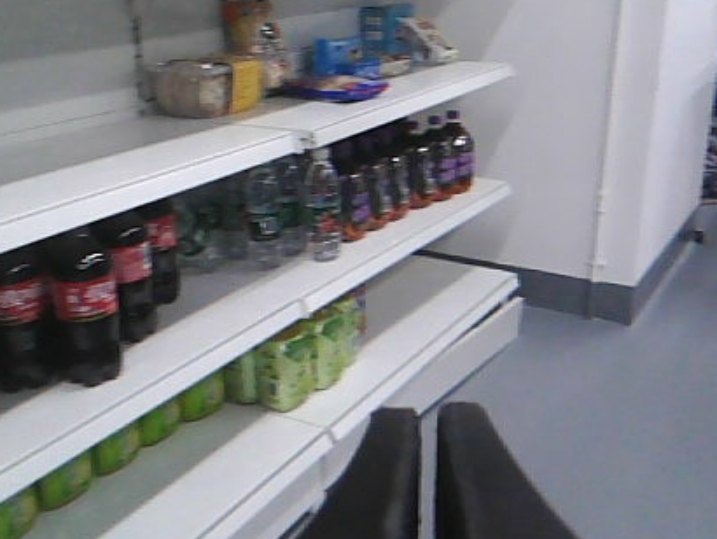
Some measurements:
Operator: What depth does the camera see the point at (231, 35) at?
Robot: 1.72 m
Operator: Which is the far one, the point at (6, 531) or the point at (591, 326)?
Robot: the point at (591, 326)
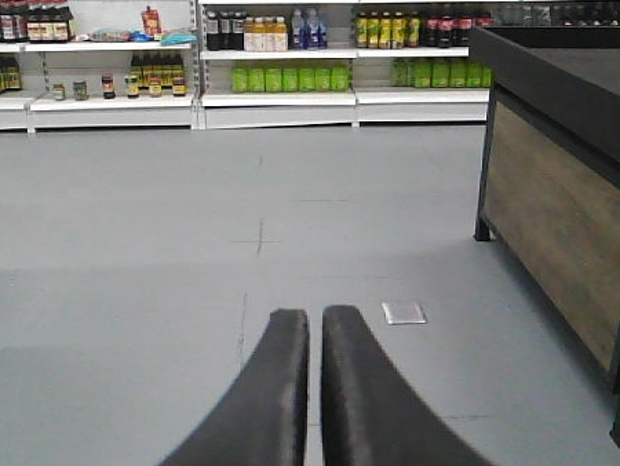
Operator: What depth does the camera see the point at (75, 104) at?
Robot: 3.81 m
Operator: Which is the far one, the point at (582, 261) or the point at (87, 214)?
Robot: the point at (87, 214)
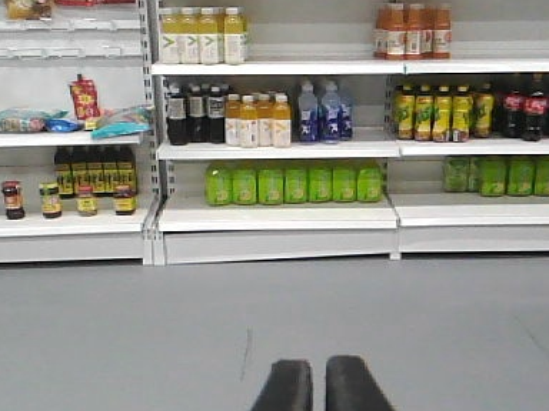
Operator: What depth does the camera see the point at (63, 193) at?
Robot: 2.71 m
